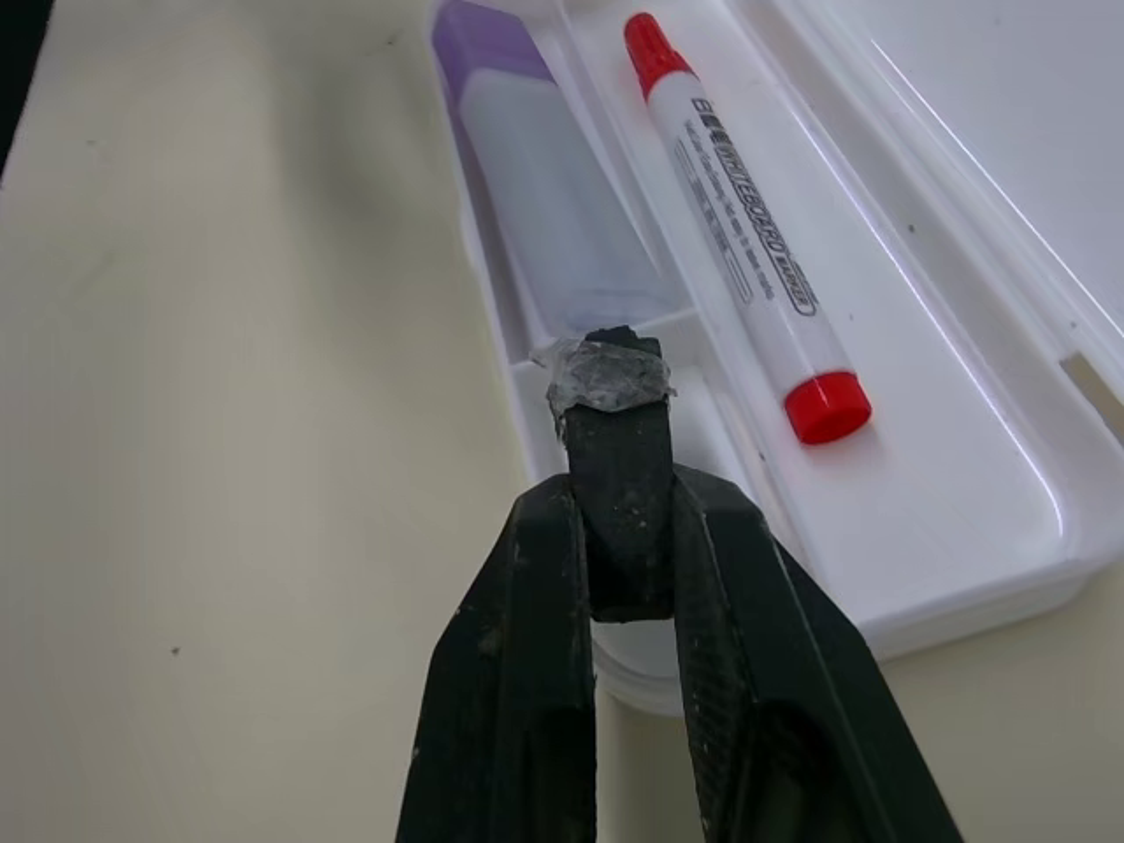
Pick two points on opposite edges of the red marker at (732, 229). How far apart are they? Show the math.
Real span ≈ 1.3 cm
Endpoints: (709, 241), (768, 212)
Span in the image = √((768 - 709)² + (241 - 212)²) = 66 px
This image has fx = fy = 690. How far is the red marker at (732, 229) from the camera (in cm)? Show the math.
Distance = focal length × real span / span in the image = 690 × 1.3 / 66 = 13.6 cm
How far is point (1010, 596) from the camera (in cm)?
11.0
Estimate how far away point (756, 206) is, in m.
0.14
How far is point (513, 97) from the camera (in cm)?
16.1
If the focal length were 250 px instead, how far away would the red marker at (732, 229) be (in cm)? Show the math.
Distance = focal length × real span / span in the image = 250 × 1.3 / 66 = 4.9 cm
